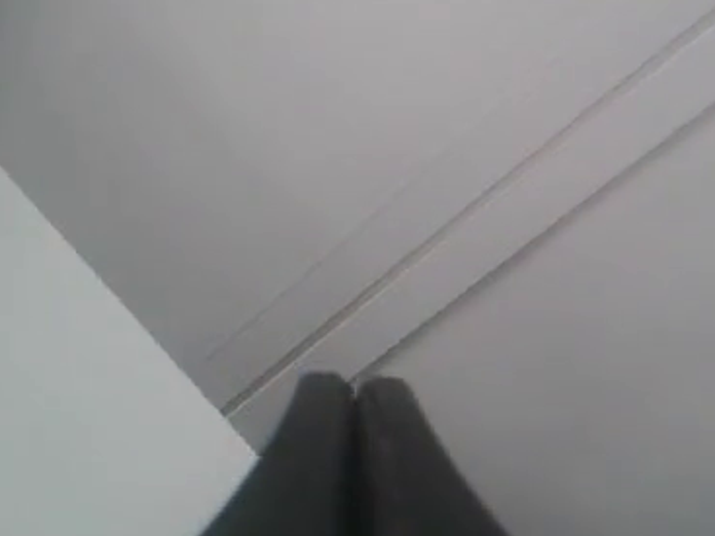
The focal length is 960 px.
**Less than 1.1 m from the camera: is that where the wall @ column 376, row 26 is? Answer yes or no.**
Yes.

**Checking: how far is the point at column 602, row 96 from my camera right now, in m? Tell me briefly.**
About 0.846 m.

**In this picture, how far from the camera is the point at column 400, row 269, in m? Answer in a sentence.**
The point at column 400, row 269 sits about 0.978 m away.

